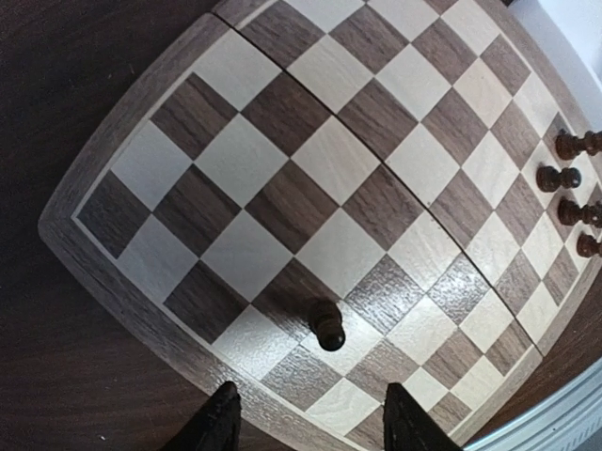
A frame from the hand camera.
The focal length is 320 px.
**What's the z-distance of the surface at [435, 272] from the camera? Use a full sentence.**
In this image, the depth of the surface at [435, 272] is roughly 14.8 cm.

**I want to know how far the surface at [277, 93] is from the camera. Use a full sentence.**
From the lens, the surface at [277, 93] is about 13.1 cm away.

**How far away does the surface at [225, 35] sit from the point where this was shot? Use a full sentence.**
The distance between the camera and the surface at [225, 35] comes out to 12.4 cm.

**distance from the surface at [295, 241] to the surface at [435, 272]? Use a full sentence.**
The vector from the surface at [295, 241] to the surface at [435, 272] has a length of 7.1 cm.

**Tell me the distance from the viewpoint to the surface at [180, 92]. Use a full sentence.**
The photo places the surface at [180, 92] at a depth of 12.6 cm.

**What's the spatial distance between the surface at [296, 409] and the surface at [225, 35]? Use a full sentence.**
Between the surface at [296, 409] and the surface at [225, 35], the distance is 18.9 cm.

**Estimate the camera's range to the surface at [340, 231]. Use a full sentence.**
Along the camera's viewing axis, the surface at [340, 231] is 14.0 cm out.

